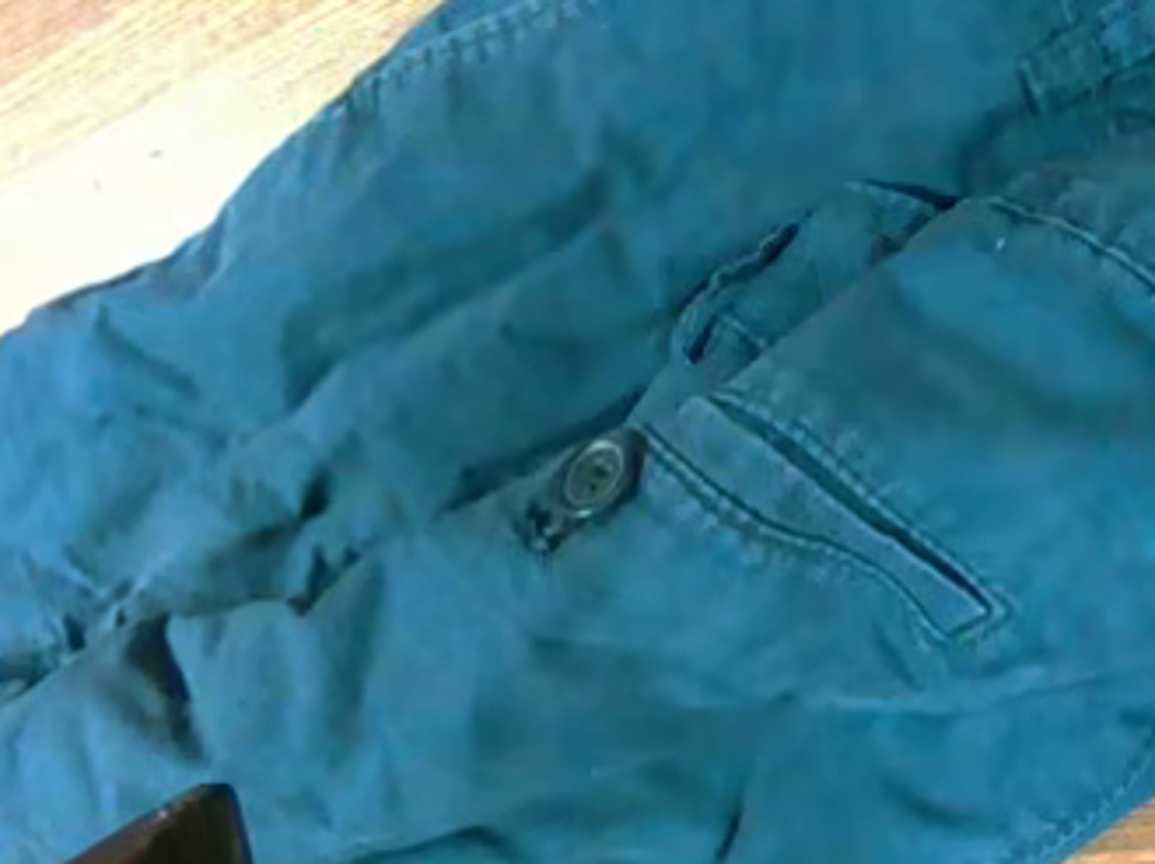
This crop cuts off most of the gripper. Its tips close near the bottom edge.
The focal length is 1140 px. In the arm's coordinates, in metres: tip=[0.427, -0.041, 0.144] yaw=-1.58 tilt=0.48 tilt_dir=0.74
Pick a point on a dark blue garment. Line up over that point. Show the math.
Dark blue garment: pixel (950, 173)
Going straight down, the gripper lands at: (945, 599)
Gap right in the image ≈ -0.011 m
Gap up in the image ≈ 0.076 m
Image right, in the arm's axes = (cos(yaw), sin(yaw)) = (cos(-1.58), sin(-1.58)) = (-0.009, -1.000)
Image up, in the arm's axes = (-sin(yaw), cos(yaw)) = (1.000, -0.009)
Move = gap right * image right + gap up * image up = -0.011 * (-0.009, -1.000) + 0.076 * (1.000, -0.009) = (0.076, 0.010) m
Target = tip + move = (0.427, -0.041) + (0.076, 0.010) = (0.503, -0.031) m
Length of the move = sqrt(0.076^2 + 0.010^2) = 0.077 m
Lined up to begin with (within 0.02 m)? 0.077 >= 0.02, so no
